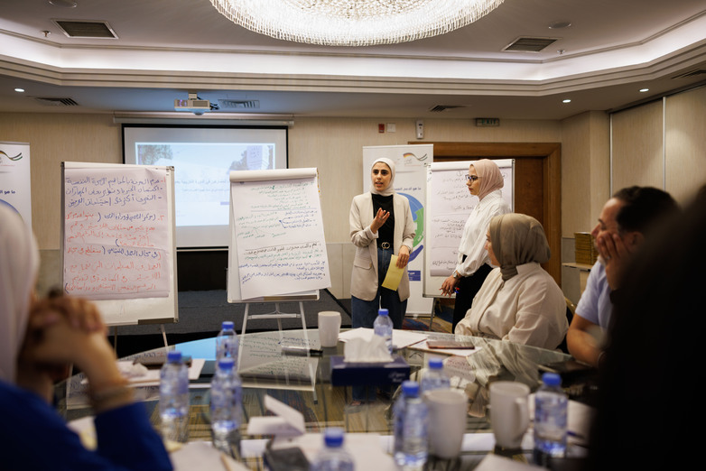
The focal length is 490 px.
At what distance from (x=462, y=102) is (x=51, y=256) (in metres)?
4.97

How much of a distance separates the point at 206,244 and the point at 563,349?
4622 millimetres

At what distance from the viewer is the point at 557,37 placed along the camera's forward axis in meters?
4.42

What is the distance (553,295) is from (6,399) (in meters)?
1.89

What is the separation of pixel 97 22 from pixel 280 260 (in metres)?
2.61

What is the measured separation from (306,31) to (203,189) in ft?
10.9

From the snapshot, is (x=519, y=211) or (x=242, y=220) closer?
(x=242, y=220)

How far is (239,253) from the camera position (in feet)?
9.97

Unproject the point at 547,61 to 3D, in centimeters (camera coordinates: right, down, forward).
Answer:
(203, -182, 511)

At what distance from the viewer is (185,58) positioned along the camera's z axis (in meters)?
4.72

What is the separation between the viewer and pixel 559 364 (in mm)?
1640

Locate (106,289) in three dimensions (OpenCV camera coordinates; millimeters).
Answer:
(-1393, 304, 2768)

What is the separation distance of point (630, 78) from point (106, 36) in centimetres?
478

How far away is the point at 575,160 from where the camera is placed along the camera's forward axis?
6.14 metres

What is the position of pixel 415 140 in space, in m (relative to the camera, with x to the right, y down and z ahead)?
(0.79, -1.20, 6.18)

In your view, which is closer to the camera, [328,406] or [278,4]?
[328,406]

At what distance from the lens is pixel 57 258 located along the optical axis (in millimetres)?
5672

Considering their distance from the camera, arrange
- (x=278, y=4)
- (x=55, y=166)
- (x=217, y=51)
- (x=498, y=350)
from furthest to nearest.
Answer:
1. (x=55, y=166)
2. (x=217, y=51)
3. (x=278, y=4)
4. (x=498, y=350)

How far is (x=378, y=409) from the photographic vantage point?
4.46ft

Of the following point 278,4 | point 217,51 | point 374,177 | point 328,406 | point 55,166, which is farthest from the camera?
point 55,166

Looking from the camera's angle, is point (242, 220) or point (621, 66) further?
point (621, 66)

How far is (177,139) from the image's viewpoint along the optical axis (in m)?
5.79

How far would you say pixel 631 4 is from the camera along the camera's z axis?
374 centimetres
